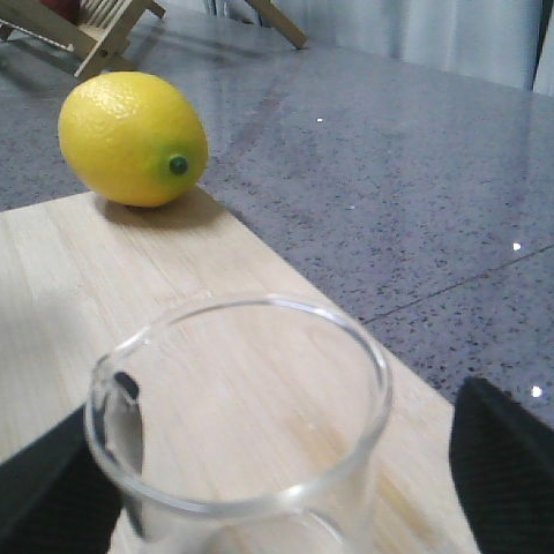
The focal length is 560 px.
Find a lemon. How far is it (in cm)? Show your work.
Position in the image: (130, 133)
Edges: (59, 139), (206, 139)
Size in pixels = 206 − 59 = 147 px
True size ≈ 7.0 cm
Depth = focal length × true size / size in pixels = 560 × 7.0 / 147 = 26.7 cm
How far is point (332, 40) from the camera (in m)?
0.752
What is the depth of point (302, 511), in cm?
13.8
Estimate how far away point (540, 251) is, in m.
0.277
